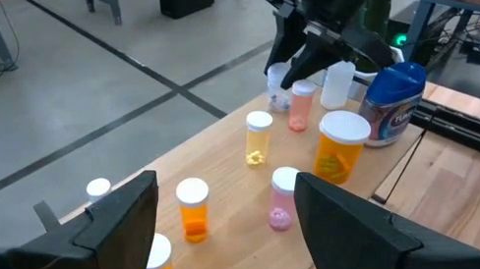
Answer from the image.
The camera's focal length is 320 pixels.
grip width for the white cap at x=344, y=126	46mm
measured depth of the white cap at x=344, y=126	309mm
